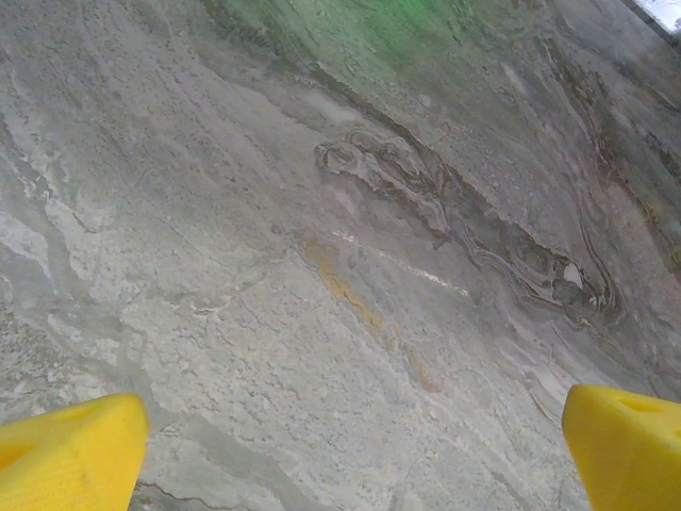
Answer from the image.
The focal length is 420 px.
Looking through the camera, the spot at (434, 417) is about 9.4 in away.
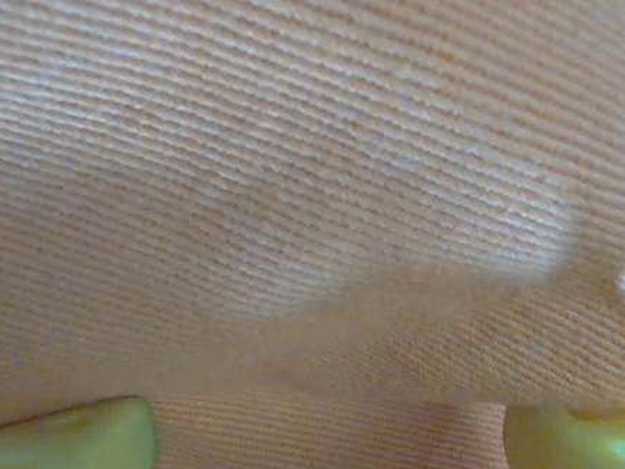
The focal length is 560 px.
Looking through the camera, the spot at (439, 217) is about 2.6 in away.
